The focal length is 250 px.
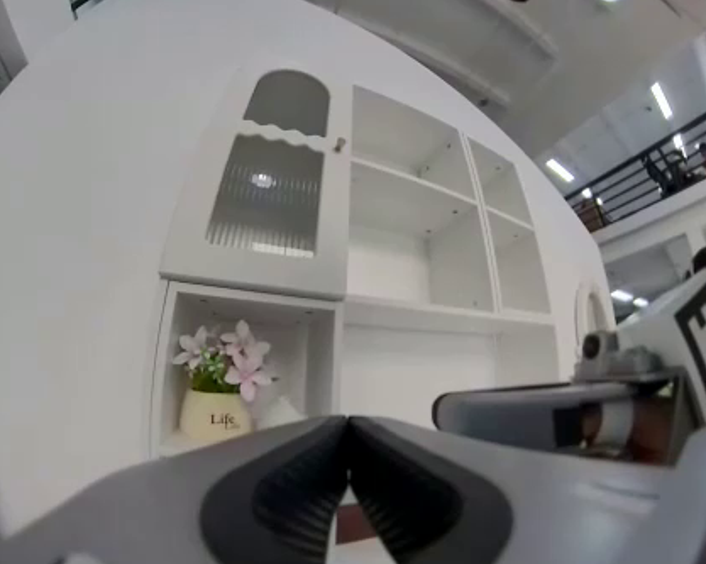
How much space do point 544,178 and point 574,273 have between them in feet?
2.484

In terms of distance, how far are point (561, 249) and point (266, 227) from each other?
1751mm

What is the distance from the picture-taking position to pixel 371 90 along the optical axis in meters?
0.658

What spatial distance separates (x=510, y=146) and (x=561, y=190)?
5.064 m

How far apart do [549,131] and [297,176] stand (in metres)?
6.063

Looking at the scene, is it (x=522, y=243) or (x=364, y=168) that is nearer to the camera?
(x=364, y=168)

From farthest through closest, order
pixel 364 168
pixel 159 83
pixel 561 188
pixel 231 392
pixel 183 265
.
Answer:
pixel 561 188 > pixel 159 83 > pixel 364 168 > pixel 231 392 > pixel 183 265

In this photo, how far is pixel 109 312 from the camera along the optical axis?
445 millimetres

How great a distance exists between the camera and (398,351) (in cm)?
71.8

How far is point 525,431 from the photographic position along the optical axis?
0.330 feet

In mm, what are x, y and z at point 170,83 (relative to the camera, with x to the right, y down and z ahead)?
(-646, -724, 658)

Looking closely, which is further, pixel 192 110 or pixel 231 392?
pixel 192 110

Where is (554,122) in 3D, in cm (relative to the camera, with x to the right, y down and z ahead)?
(398.1, -313.6, 385.3)

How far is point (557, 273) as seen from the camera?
1258mm

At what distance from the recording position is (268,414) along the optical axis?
37.0 centimetres

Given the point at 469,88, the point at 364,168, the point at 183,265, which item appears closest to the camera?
the point at 183,265

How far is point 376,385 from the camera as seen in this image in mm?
664

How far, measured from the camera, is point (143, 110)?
59.8 centimetres

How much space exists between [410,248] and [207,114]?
2.673ft

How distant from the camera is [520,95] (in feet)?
13.628

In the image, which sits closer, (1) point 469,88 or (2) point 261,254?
(2) point 261,254

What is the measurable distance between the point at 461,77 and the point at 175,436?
6.044 metres

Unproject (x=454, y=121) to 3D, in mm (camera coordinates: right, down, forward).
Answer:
(582, -914, 1273)
